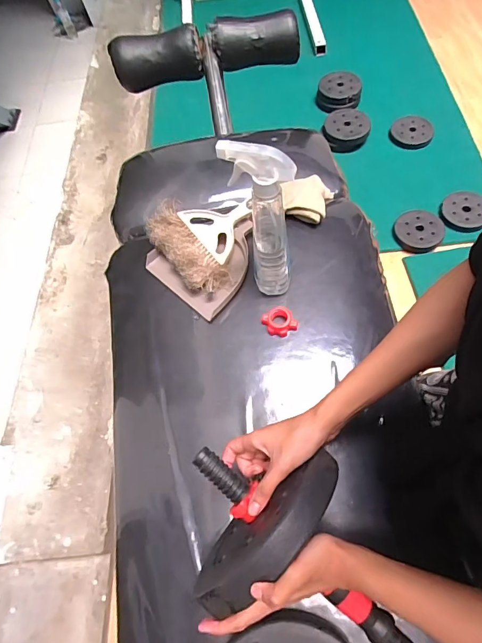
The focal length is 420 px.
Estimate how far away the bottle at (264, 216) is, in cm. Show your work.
Endpoints: (236, 140), (283, 294)
Real span ≈ 20.8 cm
Span in the image = sqrt((283 - 236)^2 + (294 - 140)^2) = 161 px
Distance from the camera = focal length * real span / span in the image = 420 * 20.8 / 161 = 54.3 cm
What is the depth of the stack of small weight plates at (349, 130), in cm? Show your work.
Endpoints: (321, 129), (370, 129)
Real span ≈ 20.2 cm
Span in the image = 370 - 321 = 49 px
Distance from the camera = focal length * real span / span in the image = 420 * 20.2 / 49 = 173.1 cm
